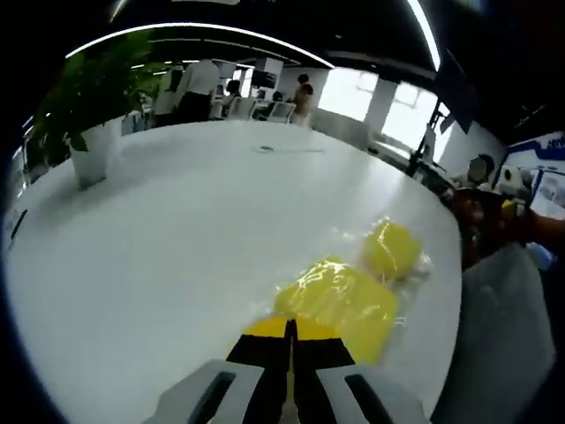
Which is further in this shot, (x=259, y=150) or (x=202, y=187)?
(x=259, y=150)

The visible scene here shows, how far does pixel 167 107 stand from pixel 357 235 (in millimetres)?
2521

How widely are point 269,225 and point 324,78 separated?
19.788ft

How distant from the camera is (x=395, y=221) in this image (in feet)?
1.130

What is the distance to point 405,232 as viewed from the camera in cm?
22.5

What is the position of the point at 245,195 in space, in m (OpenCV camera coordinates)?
(-0.073, -0.055, 0.287)

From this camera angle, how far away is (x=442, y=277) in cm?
23.6

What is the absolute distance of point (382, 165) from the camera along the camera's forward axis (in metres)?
0.771

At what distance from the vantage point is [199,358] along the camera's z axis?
0.103 meters

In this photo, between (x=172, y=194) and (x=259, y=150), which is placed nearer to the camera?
(x=172, y=194)

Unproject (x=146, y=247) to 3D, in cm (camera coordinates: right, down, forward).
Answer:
(-16.3, 2.0, 16.3)

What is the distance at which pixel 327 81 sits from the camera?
414.2 centimetres

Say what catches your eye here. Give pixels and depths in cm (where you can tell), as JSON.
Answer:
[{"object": "white table", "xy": [177, 230], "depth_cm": 19.7}, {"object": "potted plant", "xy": [93, 133]}, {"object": "larger block", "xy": [340, 305], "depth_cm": 12.9}, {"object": "rounder block", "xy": [391, 250], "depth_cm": 19.5}]

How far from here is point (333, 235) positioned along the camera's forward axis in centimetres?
25.7

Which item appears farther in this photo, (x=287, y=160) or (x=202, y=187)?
(x=287, y=160)

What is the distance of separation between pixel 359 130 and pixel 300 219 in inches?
44.33

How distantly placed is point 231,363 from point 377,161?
972mm

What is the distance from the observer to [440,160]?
9.838 feet
